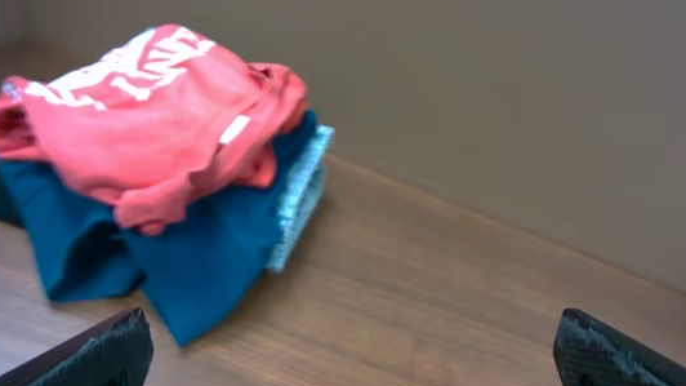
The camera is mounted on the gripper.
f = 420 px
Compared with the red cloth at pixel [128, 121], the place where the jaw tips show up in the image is lower.
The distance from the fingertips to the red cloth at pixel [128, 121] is 11 inches.
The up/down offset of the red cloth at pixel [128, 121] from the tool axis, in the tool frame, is 1 inch down.
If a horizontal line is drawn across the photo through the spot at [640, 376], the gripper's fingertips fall above it.
